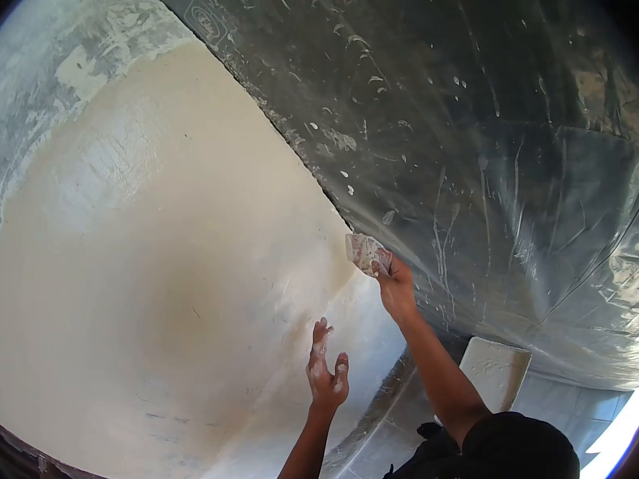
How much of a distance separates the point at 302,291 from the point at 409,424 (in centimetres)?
121.2

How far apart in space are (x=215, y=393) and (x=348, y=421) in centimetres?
68.4

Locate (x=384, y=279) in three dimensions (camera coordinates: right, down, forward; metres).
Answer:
(0.109, 0.066, 0.395)

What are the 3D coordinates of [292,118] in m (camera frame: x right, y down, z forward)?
(-0.041, -0.195, 0.359)

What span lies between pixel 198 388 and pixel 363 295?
470 millimetres

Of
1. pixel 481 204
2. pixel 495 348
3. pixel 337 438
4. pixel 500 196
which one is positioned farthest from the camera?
pixel 337 438

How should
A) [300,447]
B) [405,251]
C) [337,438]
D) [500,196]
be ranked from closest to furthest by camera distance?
[500,196]
[300,447]
[405,251]
[337,438]

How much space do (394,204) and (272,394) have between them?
493mm

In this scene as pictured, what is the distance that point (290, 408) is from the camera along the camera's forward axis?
53.2cm

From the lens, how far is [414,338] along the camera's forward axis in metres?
0.368

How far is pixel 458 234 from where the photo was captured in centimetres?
38.1

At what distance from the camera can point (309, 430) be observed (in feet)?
1.106

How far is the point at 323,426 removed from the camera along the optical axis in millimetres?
339

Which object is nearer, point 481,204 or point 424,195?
point 481,204

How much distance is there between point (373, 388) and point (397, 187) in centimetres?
84.7

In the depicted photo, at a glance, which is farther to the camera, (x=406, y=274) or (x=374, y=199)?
(x=374, y=199)

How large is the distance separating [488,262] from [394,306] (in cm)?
21.1

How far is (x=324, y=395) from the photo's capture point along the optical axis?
34.9cm

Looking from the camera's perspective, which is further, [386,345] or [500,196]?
[386,345]

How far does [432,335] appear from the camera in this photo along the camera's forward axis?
35.5 cm

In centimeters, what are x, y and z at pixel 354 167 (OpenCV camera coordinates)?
(5.8, -11.9, 38.9)

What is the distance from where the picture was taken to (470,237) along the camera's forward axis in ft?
1.204

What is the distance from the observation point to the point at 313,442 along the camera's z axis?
327mm
